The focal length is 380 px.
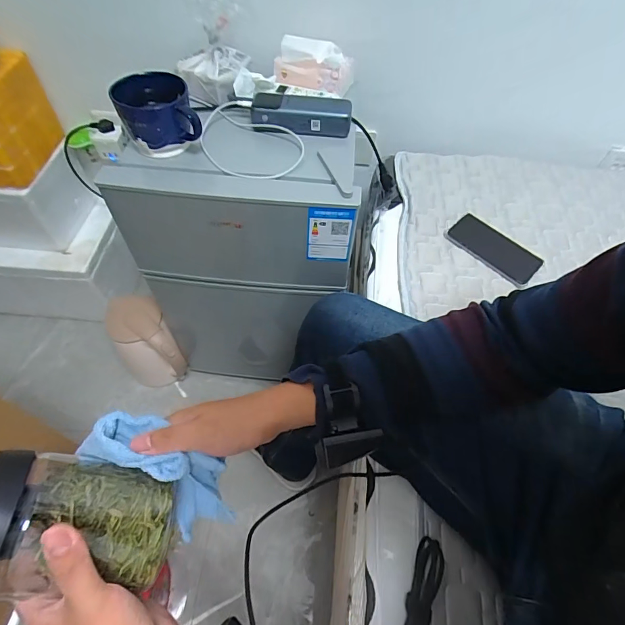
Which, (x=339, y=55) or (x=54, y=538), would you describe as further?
(x=339, y=55)

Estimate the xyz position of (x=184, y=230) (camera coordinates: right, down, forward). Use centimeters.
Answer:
(-20.1, -12.8, 60.4)

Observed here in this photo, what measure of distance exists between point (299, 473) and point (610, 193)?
0.895m

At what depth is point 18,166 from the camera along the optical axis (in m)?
0.830

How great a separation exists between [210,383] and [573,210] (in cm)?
94.3

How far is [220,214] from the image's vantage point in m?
0.569

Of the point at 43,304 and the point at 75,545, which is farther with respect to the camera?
the point at 43,304

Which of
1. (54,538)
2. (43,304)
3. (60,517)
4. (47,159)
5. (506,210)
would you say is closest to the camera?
(54,538)

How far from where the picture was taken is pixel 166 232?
2.001ft

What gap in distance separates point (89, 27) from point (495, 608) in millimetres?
1248

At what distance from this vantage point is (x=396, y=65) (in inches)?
28.57

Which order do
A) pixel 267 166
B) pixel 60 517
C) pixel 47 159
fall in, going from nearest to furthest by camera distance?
pixel 60 517, pixel 267 166, pixel 47 159

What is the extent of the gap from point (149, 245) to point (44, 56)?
670mm

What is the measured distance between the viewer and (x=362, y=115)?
0.838 meters

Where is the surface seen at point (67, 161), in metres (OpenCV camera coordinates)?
(-0.611, -0.377, 0.957)

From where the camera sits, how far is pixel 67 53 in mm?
905

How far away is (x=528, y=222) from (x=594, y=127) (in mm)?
371

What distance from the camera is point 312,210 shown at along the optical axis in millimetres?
548

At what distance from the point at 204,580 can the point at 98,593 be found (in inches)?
37.25

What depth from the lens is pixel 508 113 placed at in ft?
2.834

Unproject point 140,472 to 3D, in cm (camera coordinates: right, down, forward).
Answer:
(-15.3, 14.2, 34.1)

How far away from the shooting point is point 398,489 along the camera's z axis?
48.8cm
